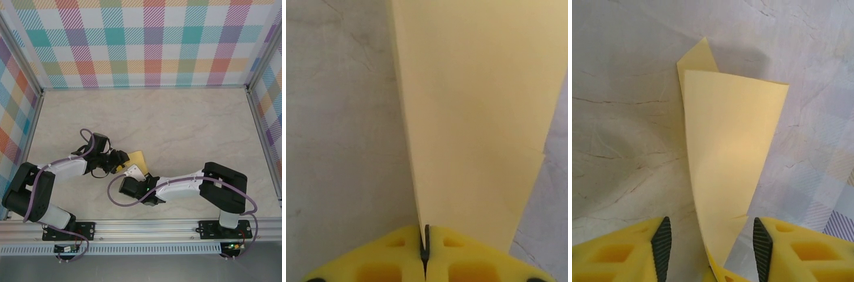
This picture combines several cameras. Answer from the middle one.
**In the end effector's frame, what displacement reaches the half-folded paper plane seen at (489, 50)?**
2.6cm to the right, 4.3cm up and 5.9cm forward.

